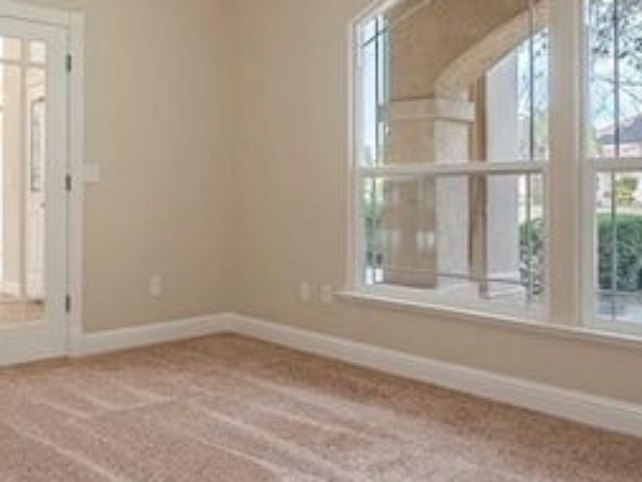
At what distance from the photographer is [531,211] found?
3.75 meters

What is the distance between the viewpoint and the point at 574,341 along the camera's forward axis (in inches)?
139

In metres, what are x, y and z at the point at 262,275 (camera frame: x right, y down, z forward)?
(-0.45, 0.23, 4.98)

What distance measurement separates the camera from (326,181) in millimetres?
4540

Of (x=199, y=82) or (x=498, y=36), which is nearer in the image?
(x=498, y=36)

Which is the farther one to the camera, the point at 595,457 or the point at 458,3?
the point at 458,3

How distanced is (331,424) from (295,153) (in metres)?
2.01

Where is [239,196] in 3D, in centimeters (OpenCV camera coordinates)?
(-63, -34, 512)

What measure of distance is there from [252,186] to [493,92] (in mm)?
1878

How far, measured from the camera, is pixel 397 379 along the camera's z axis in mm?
4110

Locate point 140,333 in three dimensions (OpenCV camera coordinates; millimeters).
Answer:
(-1237, 613, 4641)

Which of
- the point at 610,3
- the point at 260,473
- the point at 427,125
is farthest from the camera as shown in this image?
the point at 427,125

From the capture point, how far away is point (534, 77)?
366cm

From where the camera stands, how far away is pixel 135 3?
14.6 ft

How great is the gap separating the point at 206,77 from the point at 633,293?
3.02 metres

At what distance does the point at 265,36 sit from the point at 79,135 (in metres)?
1.53

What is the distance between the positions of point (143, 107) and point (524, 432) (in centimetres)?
296

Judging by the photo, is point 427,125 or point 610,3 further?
point 427,125

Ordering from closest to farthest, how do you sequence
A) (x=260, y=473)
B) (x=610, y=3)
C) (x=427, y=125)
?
(x=260, y=473), (x=610, y=3), (x=427, y=125)

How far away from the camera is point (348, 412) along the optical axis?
137 inches

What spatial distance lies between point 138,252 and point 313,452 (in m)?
2.19

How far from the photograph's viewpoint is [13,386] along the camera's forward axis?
358 centimetres

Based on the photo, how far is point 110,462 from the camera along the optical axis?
8.91 ft
